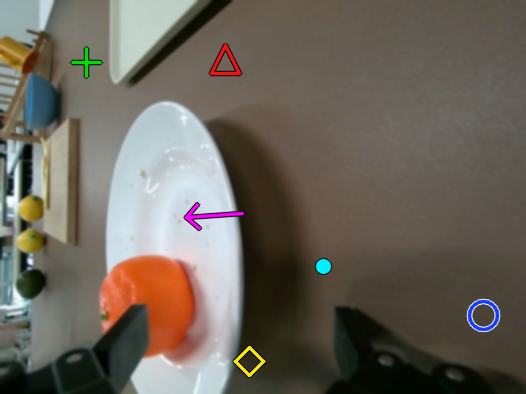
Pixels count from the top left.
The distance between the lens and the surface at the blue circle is 4.2 inches.
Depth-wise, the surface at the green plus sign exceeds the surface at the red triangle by 13.0 inches.
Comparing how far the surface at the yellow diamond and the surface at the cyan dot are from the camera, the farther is the surface at the yellow diamond.
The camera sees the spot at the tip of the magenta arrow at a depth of 10.1 inches.
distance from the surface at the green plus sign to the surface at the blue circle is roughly 25.9 inches
